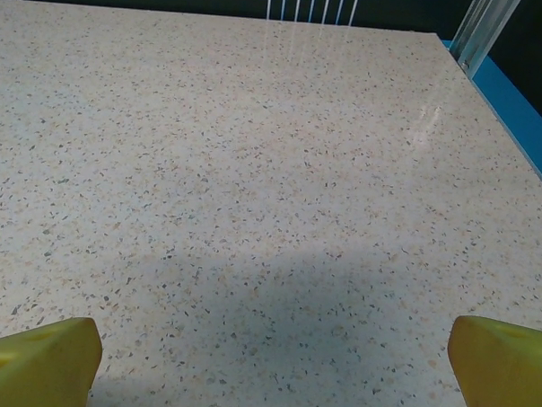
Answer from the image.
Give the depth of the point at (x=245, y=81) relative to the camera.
The point at (x=245, y=81) sits about 35.5 centimetres away.
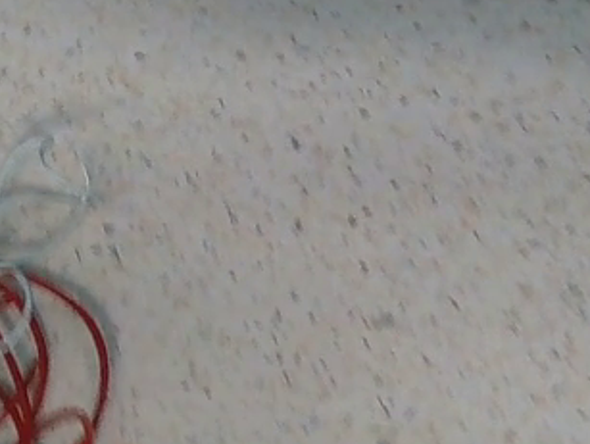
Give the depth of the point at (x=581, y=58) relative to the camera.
The point at (x=581, y=58) sits about 29.4 centimetres away.
